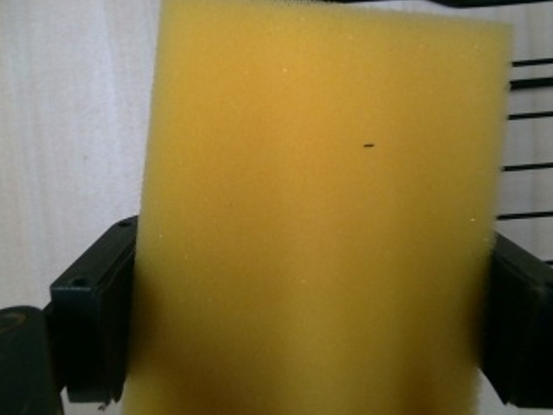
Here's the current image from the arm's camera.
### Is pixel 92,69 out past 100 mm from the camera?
Yes

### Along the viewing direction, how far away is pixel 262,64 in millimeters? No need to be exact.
62

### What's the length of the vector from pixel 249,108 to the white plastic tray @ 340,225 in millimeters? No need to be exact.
Not in view

